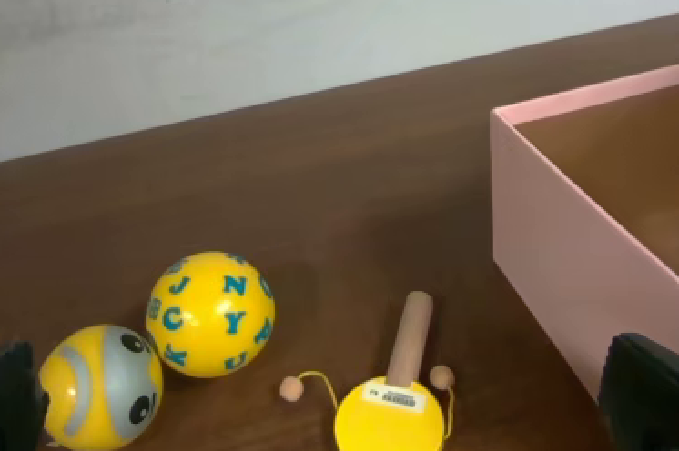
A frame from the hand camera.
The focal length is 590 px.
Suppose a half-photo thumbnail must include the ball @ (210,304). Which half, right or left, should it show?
Left.

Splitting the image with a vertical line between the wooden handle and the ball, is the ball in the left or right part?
Left.

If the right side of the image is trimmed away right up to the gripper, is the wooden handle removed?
Yes.

